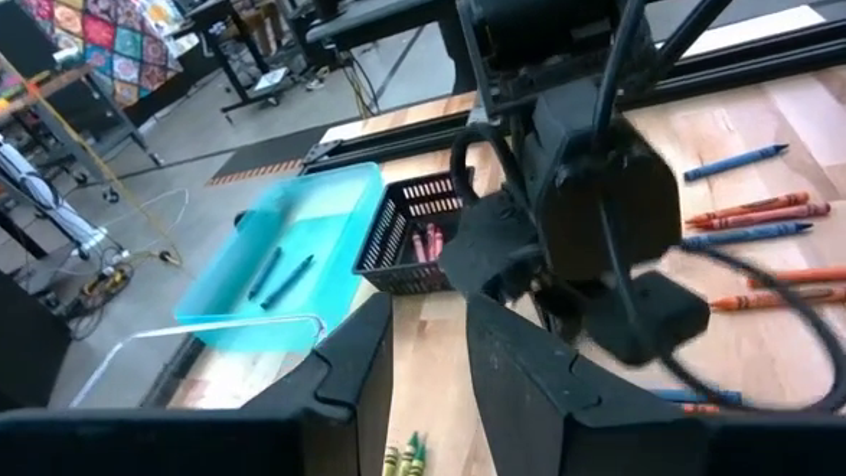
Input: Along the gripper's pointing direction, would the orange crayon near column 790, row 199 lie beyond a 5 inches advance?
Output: yep
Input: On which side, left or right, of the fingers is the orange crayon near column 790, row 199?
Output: right
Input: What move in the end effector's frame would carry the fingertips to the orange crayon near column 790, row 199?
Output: right 12.8 inches, down 2.0 inches and forward 10.9 inches
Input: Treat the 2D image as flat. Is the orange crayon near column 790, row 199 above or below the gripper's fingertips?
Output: above
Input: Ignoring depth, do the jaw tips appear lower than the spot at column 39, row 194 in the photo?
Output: yep
